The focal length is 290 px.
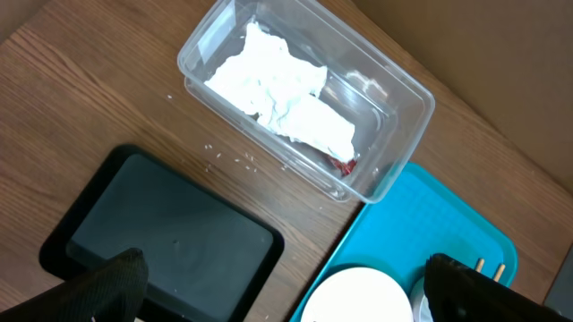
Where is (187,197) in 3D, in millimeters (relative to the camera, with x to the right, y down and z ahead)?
(-149, 52, 429)

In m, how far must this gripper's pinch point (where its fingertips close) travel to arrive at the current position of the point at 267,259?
0.37

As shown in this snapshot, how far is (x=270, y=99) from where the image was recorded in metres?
0.44

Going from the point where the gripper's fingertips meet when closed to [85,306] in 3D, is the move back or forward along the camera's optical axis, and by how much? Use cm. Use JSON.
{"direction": "back", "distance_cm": 2.8}

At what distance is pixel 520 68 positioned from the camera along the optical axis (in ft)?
1.37

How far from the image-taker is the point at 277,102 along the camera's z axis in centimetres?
43.6

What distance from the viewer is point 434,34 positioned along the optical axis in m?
0.47

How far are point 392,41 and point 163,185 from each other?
46.4 cm

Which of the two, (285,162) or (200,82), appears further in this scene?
(285,162)

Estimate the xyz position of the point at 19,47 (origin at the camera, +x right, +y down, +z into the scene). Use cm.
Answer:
(-37.8, -16.0, 40.4)

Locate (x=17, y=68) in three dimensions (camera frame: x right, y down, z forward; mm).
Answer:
(-378, -131, 402)

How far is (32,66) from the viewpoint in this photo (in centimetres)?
40.5

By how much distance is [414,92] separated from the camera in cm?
41.9

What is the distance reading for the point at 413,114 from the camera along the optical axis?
0.44 m

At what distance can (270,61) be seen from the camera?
17.98 inches

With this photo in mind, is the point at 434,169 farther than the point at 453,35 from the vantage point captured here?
Yes

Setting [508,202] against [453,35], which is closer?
[453,35]

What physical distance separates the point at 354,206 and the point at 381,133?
0.436ft

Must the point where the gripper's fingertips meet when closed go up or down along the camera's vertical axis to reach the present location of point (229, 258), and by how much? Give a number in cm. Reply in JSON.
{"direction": "down", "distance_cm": 11.1}

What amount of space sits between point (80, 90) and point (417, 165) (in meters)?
0.54

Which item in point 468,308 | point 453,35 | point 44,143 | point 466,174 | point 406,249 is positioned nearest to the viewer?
point 468,308

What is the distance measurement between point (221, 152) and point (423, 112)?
0.30 meters

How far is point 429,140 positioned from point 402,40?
0.19m

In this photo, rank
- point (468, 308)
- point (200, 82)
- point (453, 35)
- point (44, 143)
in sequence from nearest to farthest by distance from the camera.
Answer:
point (468, 308), point (200, 82), point (44, 143), point (453, 35)

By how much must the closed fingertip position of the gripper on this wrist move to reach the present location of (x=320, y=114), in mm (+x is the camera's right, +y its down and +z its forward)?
(47, -104, 331)

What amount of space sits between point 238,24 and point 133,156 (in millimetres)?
250

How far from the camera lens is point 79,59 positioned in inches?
16.47
